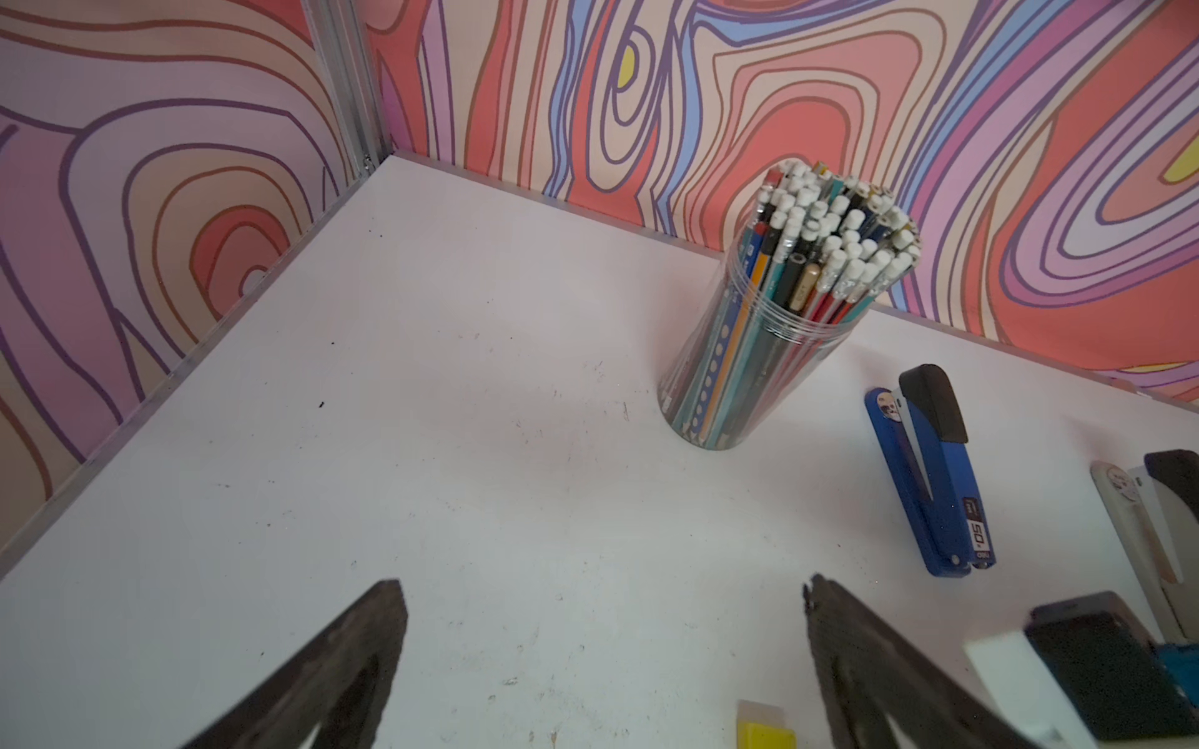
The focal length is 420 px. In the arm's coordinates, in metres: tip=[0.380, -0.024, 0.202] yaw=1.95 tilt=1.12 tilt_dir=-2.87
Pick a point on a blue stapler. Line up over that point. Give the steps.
Blue stapler: pixel (935, 479)
Going straight down, the gripper lands at: (533, 664)
Gap right in the picture ≈ 0.291 m
Gap up in the picture ≈ 0.110 m
Picture right, in the arm's axes = (cos(yaw), sin(yaw)) = (cos(1.95), sin(1.95)) = (-0.370, 0.929)
Picture up, in the arm's axes = (-sin(yaw), cos(yaw)) = (-0.929, -0.370)
Move = gap right × picture right + gap up × picture up = 0.291 × (-0.370, 0.929) + 0.110 × (-0.929, -0.370) = (-0.210, 0.230) m
Goal = tip + move = (0.380, -0.024) + (-0.210, 0.230) = (0.170, 0.206) m
Distance to move = √((-0.210)² + 0.230²) = 0.311 m
Already lined up (within 0.02 m)? 0.311 ≥ 0.02, so no
